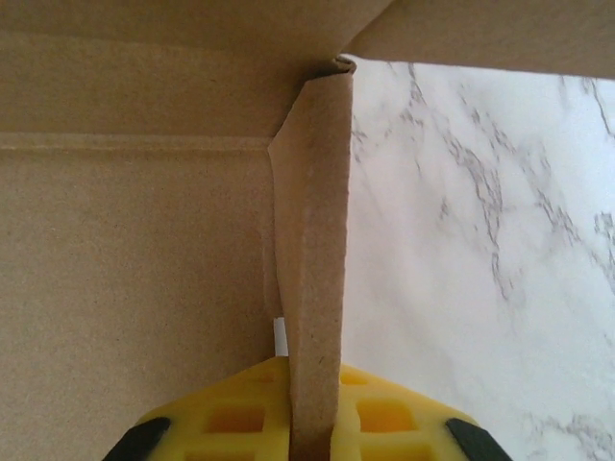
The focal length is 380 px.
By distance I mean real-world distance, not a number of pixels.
A straight line from pixel x=27, y=169 to pixel x=77, y=167 would be one centimetre long.
Between pixel x=340, y=387 and pixel x=77, y=167, the one more in the foreground is pixel x=340, y=387.
Measured point to point, pixel x=340, y=387 and pixel x=481, y=408 are ten centimetres apart.
Relative to the camera, pixel x=258, y=247 sits at a depth of eleven centimetres.
